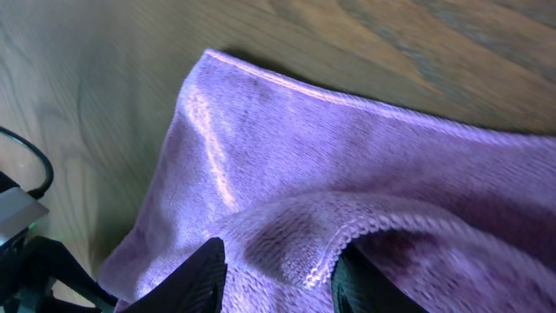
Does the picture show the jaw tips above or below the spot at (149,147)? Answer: below
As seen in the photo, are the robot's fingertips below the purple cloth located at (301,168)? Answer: yes
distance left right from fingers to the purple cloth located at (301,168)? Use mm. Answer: right by 13 millimetres
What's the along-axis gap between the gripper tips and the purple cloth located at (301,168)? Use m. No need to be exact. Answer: 0.05 metres
